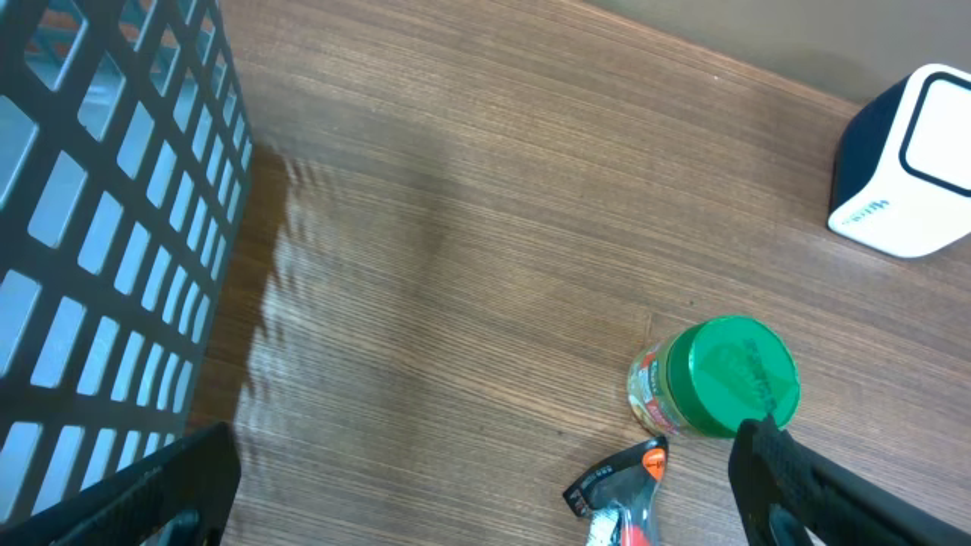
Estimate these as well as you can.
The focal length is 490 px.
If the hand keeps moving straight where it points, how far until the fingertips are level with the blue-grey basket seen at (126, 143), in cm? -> About 10.1 centimeters along the axis.
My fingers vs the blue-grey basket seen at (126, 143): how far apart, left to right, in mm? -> Should be 124 millimeters left.
